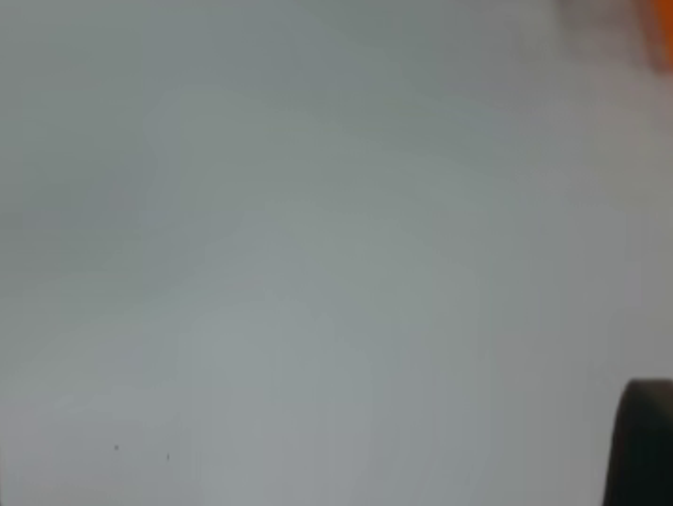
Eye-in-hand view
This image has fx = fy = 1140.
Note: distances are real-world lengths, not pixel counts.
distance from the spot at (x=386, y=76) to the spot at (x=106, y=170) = 115 millimetres
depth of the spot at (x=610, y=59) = 456 millimetres
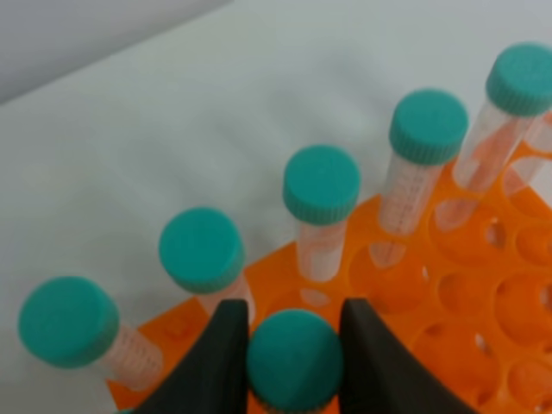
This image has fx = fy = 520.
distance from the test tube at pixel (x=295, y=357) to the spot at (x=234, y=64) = 266 millimetres
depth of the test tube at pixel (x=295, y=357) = 104 millimetres
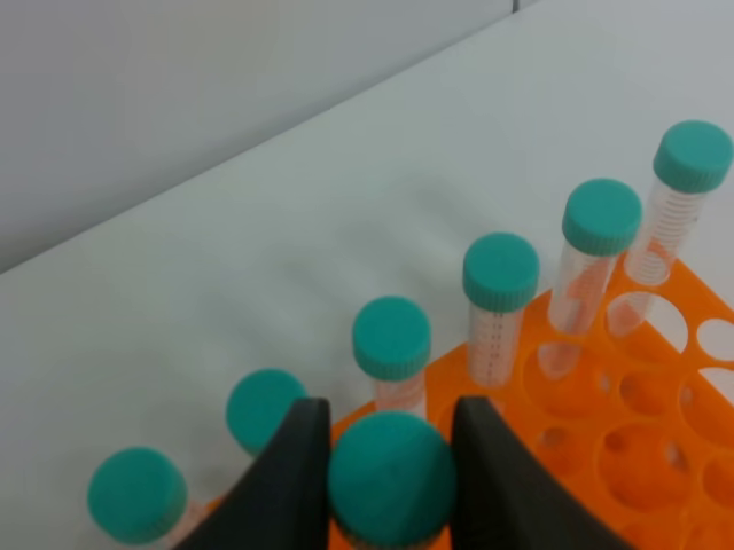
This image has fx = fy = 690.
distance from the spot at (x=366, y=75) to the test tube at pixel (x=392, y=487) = 368 millimetres
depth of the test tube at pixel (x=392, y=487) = 103 millimetres
